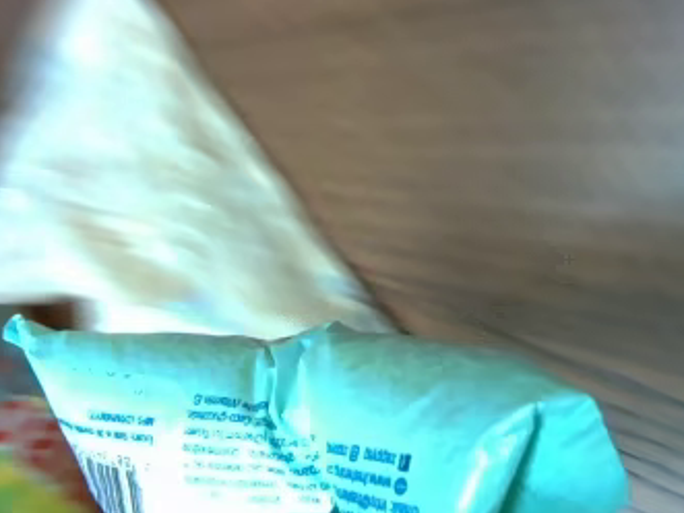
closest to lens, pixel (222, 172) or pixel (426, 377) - pixel (426, 377)
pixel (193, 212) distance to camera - 25 centimeters
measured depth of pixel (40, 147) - 29 centimeters
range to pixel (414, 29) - 21 centimeters
